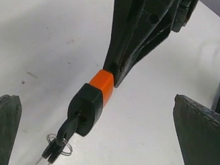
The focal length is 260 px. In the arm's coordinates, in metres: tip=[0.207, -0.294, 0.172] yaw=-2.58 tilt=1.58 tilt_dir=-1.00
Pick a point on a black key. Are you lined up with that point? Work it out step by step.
Black key: at (60, 137)
Spot straight below the gripper: (55, 148)
Gap right in the picture ~ -0.001 m
Gap up in the picture ~ 0.004 m
Picture right, in the arm's axes = (cos(yaw), sin(yaw)) = (cos(-2.58), sin(-2.58)) = (-0.846, -0.533)
Picture up, in the arm's axes = (-sin(yaw), cos(yaw)) = (0.533, -0.846)
Move = gap right * picture right + gap up * picture up = -0.001 * (-0.846, -0.533) + 0.004 * (0.533, -0.846) = (0.003, -0.003) m
Target = tip + move = (0.207, -0.294) + (0.003, -0.003) = (0.210, -0.297) m
Length of the move = sqrt(0.003**2 + (-0.003)**2) = 0.004 m
Lined up (within 0.02 m)? 0.004 < 0.02, so yes
